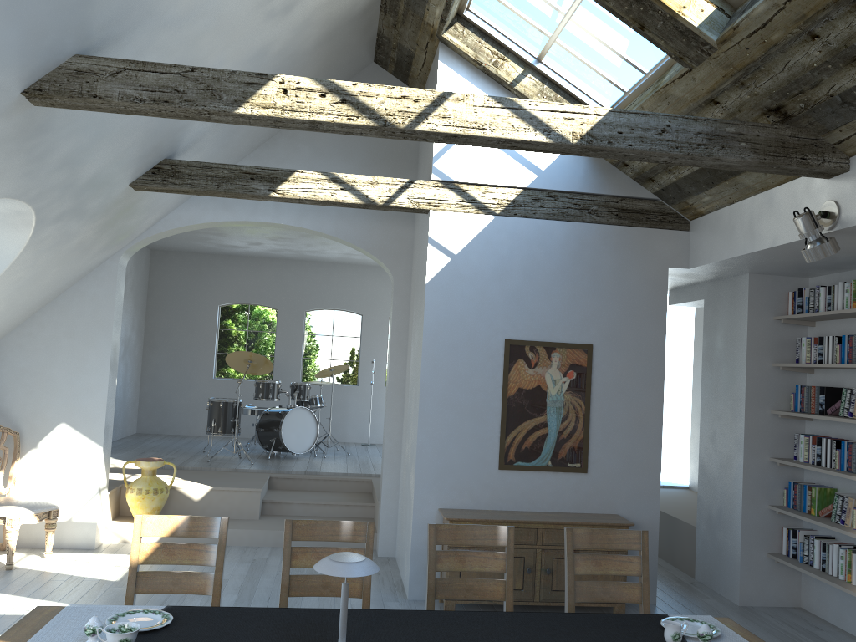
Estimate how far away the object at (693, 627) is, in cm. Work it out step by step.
Endpoints: (662, 618), (718, 636)
True size ≈ 25.7 cm
Size in the image = √((718 - 662)² + (636 - 618)²) = 59 px
Focal length ≈ 740 px
Depth = focal length · true size / size in the image = 740 · 25.7 / 59 = 322.3 cm
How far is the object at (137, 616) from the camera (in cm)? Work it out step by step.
Endpoints: (106, 619), (172, 619)
True size ≈ 26.3 cm
Size in the image = 172 - 106 = 66 px
Depth = focal length · true size / size in the image = 740 · 26.3 / 66 = 294.9 cm
